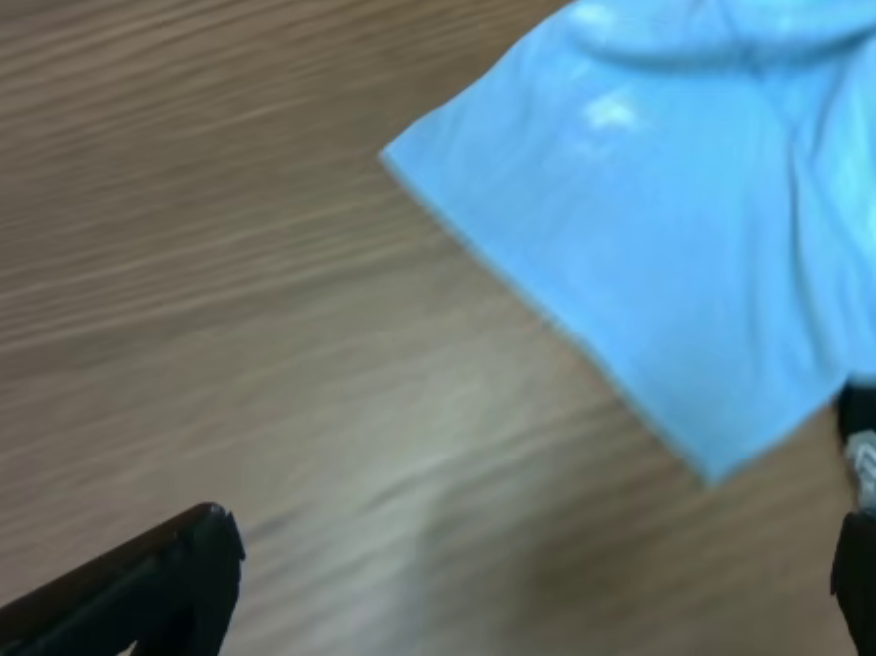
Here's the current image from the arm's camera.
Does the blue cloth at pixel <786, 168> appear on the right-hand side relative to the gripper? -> yes
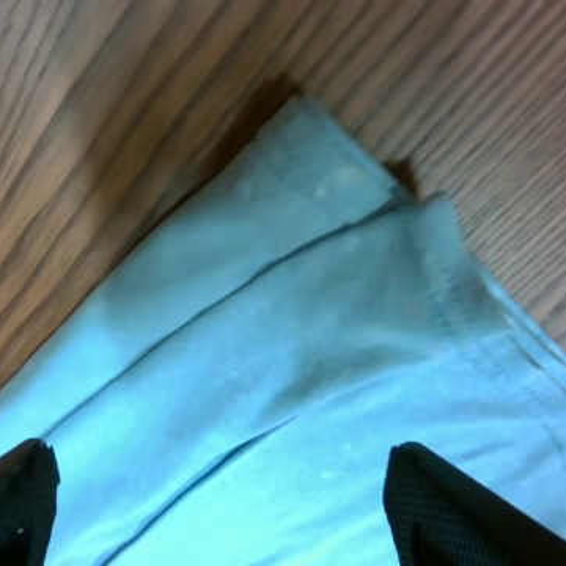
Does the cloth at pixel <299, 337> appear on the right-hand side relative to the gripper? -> yes
